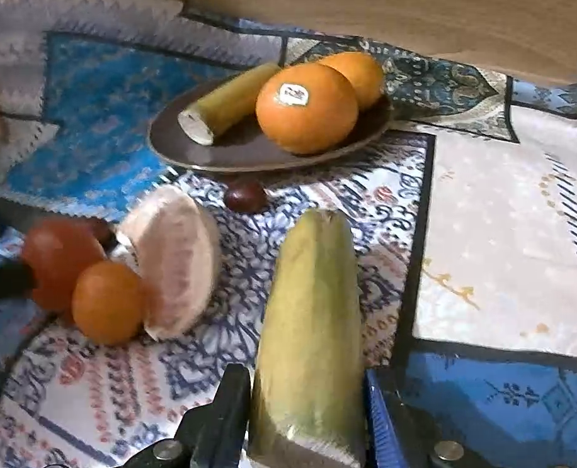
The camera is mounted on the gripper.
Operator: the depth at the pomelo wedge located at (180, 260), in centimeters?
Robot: Looks like 17.8 centimeters.
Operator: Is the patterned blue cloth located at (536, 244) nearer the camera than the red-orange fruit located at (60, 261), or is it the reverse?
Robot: The red-orange fruit, by the look of it.
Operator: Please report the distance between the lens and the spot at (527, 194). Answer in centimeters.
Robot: 22.4 centimeters or so.
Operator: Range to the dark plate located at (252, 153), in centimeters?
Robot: It's roughly 27.6 centimeters from the lens.
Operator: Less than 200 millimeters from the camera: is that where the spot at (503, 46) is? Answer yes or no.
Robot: no
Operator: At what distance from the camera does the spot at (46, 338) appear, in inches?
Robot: Looks like 6.4 inches.
